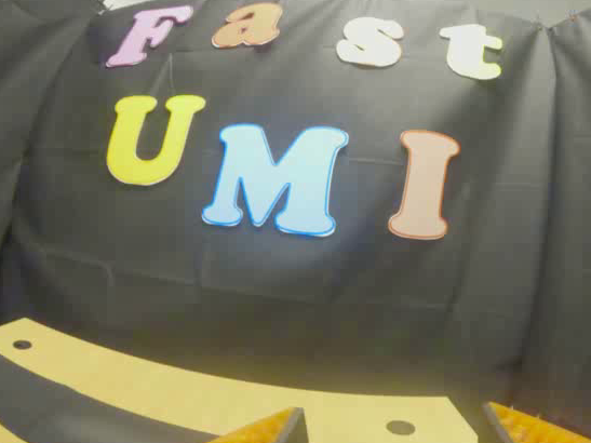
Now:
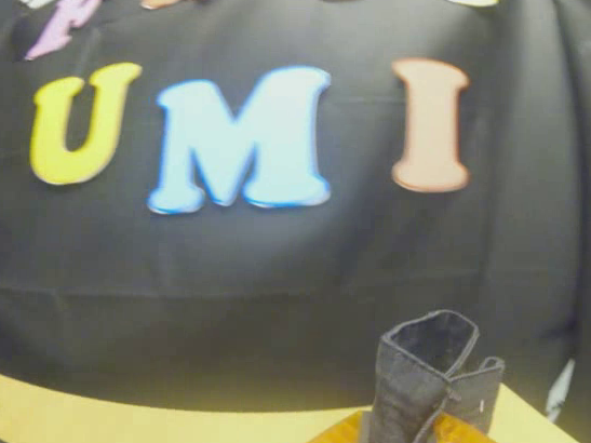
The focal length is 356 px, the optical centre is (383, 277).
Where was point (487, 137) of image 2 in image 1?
[471, 198]
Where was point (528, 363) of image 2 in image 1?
[476, 389]
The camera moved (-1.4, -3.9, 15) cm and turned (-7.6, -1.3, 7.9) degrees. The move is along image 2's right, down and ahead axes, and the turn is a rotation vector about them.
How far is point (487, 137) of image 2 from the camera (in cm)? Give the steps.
Same point in image 1: (471, 198)
Lens distortion: too large to triangulate
Depth ~ 70.4 cm
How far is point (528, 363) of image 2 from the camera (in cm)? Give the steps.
Same point in image 1: (476, 389)
Lens distortion: too large to triangulate
Depth ~ 79.5 cm
